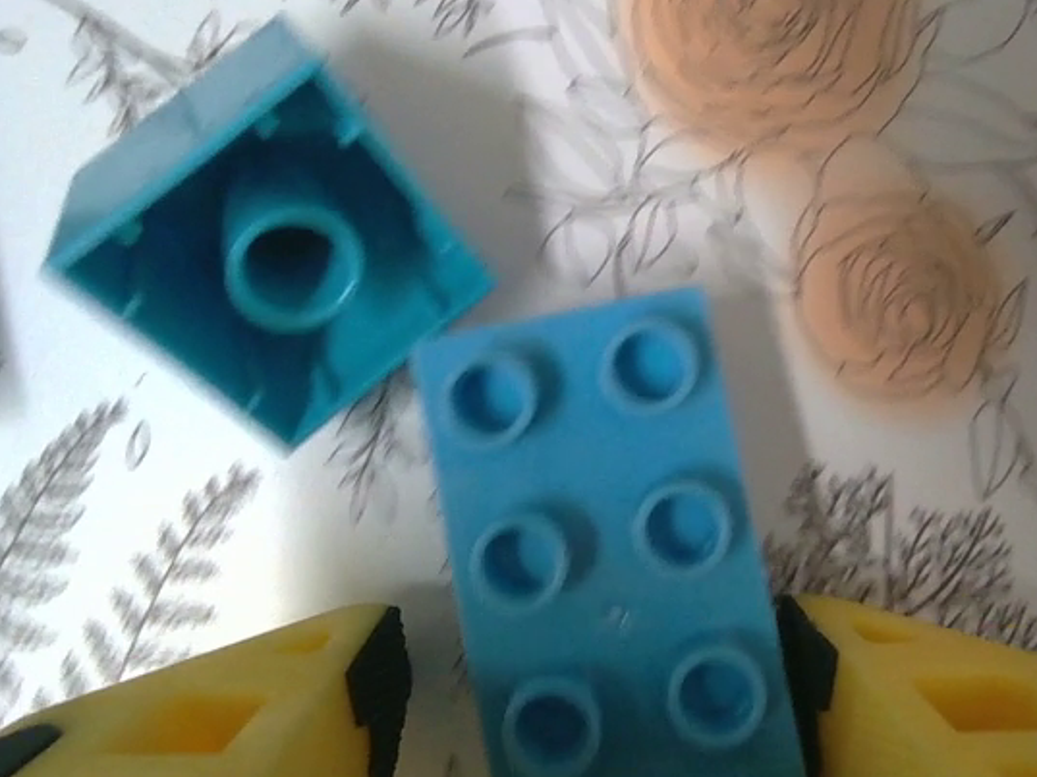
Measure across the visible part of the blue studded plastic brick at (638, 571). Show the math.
Real span ≈ 3.0 cm
Endpoints: (461, 607), (756, 548)
Apparent span = √((756 - 461)² + (607 - 548)²) = 301 px
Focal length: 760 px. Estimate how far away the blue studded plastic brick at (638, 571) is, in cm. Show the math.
Depth = focal length · real span / apparent span = 760 · 3.0 / 301 = 7.6 cm
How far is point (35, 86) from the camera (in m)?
0.101
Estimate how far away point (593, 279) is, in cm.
9.8
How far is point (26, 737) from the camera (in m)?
0.061
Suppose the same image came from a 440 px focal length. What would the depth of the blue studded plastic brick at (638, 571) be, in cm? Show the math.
Depth = focal length · real span / apparent span = 440 · 3.0 / 301 = 4.4 cm
